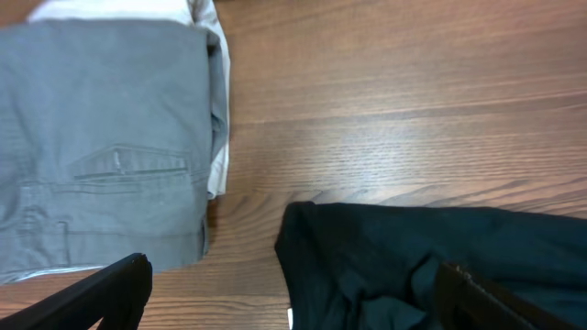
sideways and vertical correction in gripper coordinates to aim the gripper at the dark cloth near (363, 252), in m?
Right: 0.081 m; down: 0.173 m
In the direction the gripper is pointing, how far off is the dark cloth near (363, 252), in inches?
7.8 in
